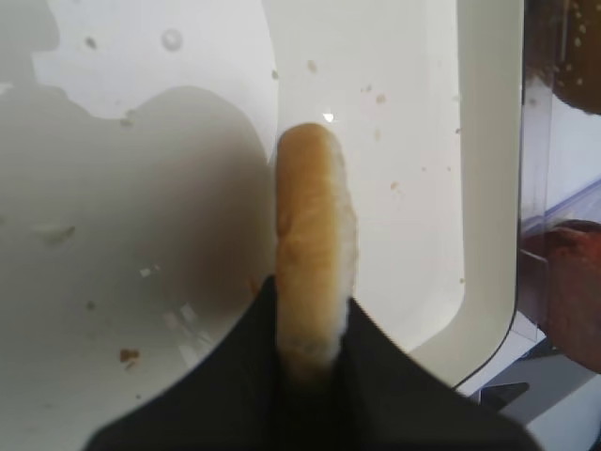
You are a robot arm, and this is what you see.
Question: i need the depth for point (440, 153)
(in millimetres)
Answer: 204

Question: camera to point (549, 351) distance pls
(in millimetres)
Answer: 362

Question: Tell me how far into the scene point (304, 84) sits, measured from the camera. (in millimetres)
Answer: 157

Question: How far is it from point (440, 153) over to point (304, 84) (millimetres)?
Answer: 79

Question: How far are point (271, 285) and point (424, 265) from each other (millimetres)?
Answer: 130

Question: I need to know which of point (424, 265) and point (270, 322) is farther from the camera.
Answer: point (424, 265)

